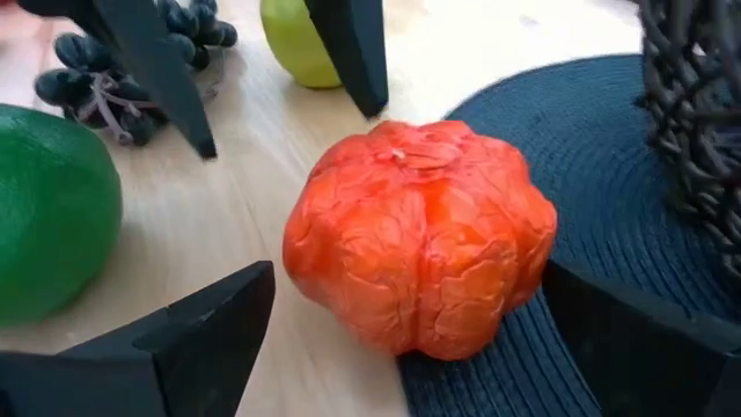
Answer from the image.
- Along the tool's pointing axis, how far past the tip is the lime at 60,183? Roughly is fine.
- Approx. 2 cm
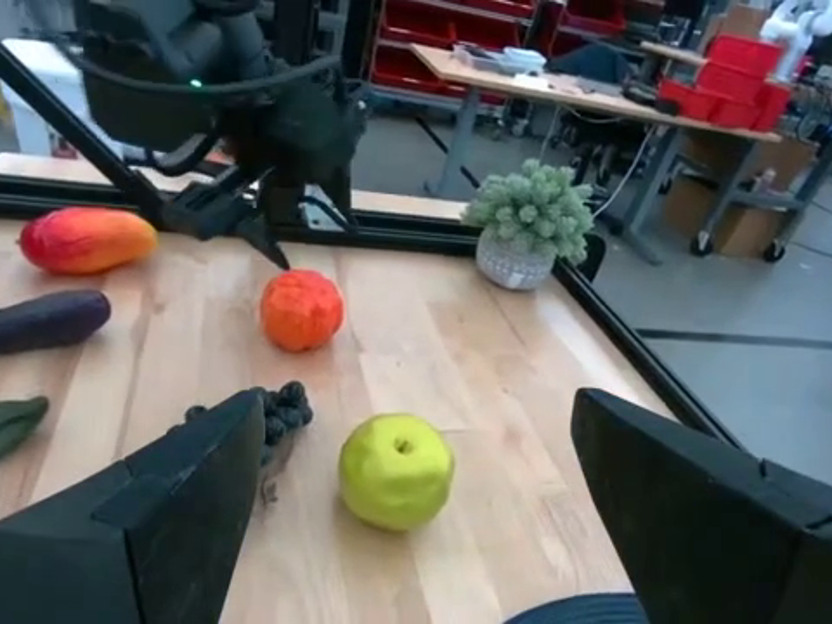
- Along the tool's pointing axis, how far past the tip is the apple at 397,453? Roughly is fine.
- Approx. 20 cm
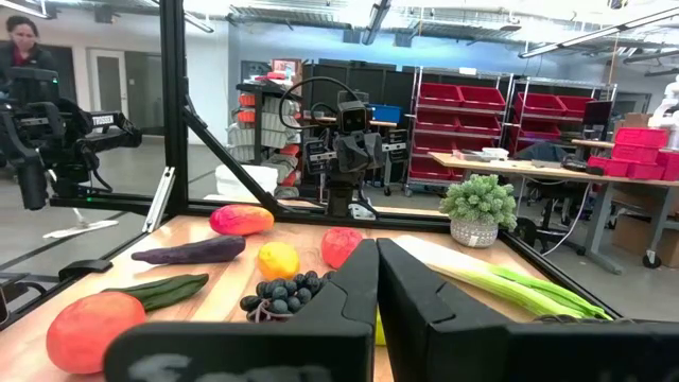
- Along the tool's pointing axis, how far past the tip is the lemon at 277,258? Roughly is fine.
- Approx. 32 cm
